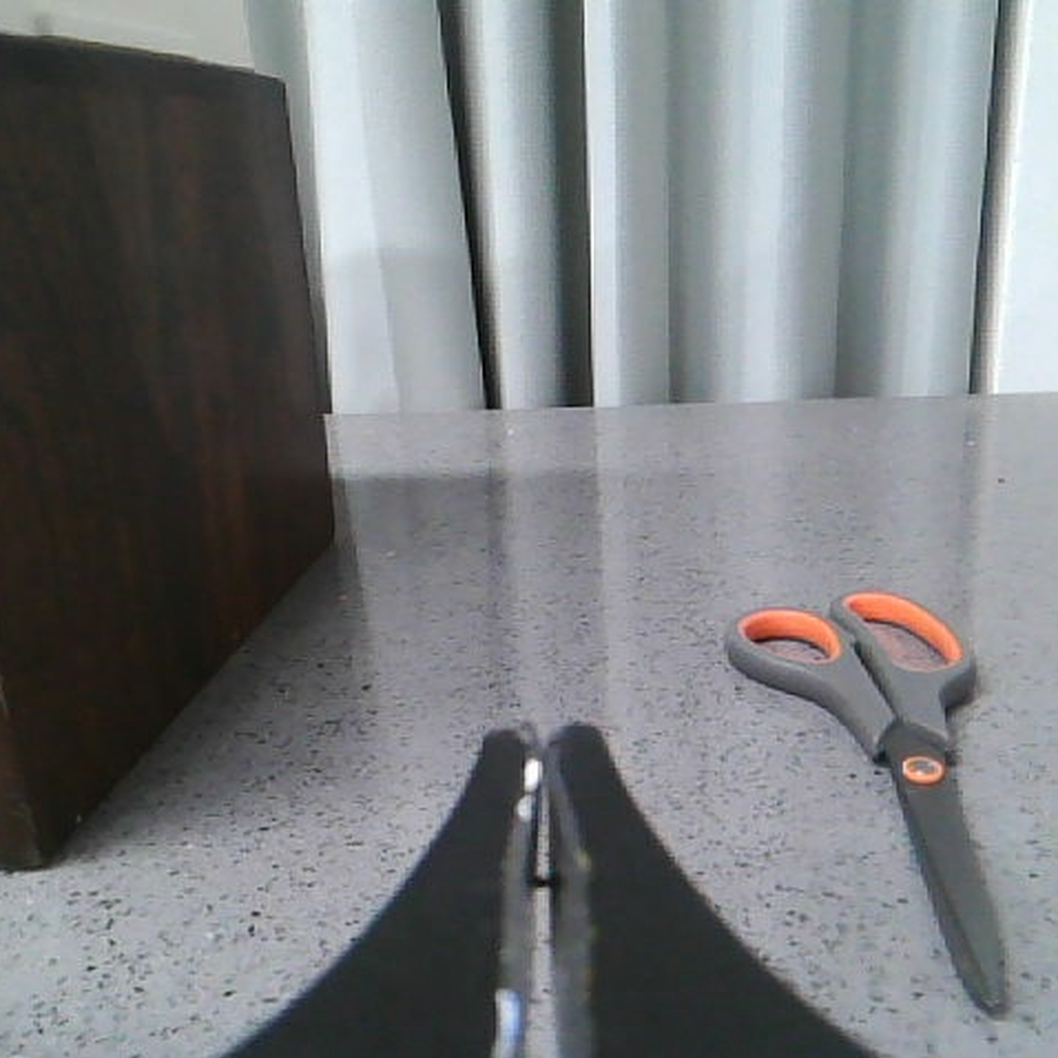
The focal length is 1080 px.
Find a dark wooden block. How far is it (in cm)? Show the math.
Position in the image: (67, 222)
Edges: (80, 45), (80, 815)
Apparent span = 815 - 45 = 770 px
True span ≈ 21.1 cm
Distance from the camera = focal length · true span / apparent span = 1080 · 21.1 / 770 = 29.6 cm
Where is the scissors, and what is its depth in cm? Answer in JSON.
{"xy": [895, 707], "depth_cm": 32.9}
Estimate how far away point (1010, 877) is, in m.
0.27
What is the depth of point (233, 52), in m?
0.70
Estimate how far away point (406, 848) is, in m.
0.29
